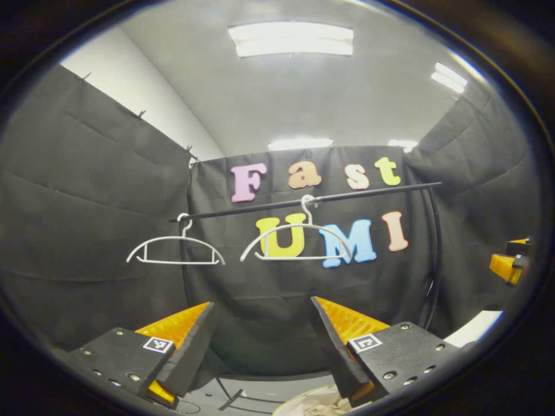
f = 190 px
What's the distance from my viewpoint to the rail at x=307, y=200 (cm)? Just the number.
52.3
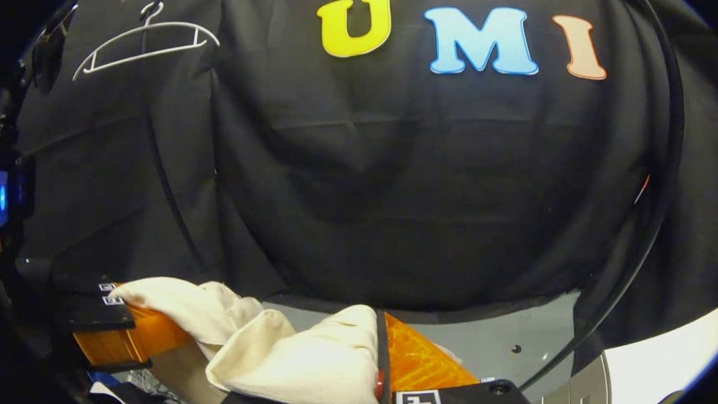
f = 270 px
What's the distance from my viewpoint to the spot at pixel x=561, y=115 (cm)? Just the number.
59.1
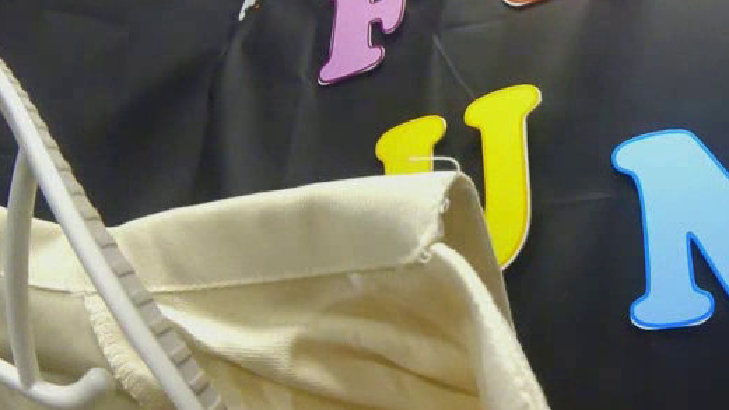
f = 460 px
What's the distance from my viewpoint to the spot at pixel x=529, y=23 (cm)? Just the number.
63.1
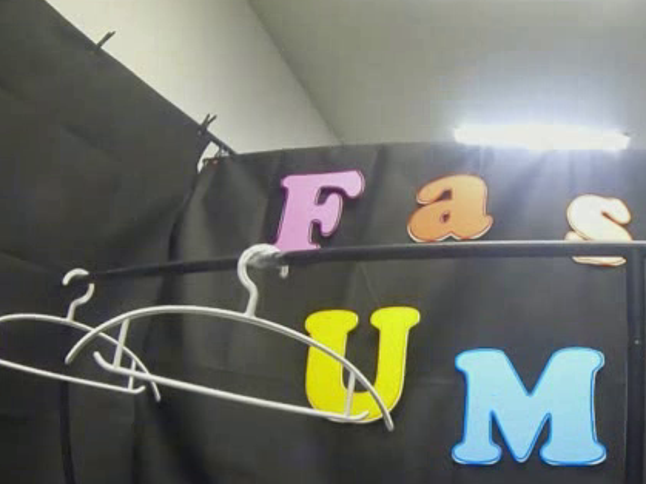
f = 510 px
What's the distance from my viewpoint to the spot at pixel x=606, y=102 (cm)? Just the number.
245.5
